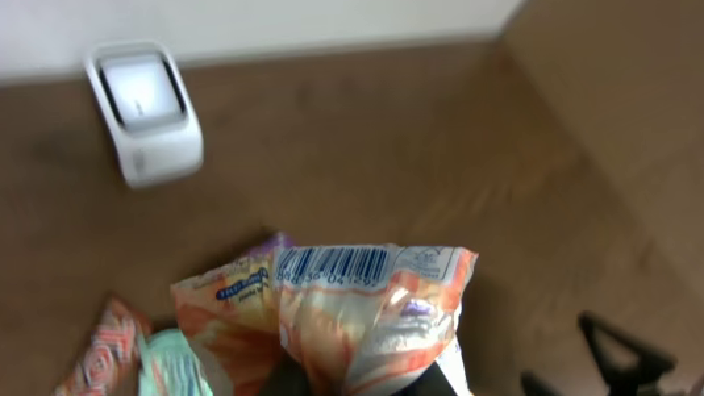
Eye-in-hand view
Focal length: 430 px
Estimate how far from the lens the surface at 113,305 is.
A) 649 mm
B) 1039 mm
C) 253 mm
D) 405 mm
D)
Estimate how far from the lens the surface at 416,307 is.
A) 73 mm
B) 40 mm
A)
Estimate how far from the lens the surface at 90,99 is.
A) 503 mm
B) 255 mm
A)
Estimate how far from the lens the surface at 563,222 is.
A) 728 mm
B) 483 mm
A)
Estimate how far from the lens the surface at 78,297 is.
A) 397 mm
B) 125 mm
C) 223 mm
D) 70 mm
A)
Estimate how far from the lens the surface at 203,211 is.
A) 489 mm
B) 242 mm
A)
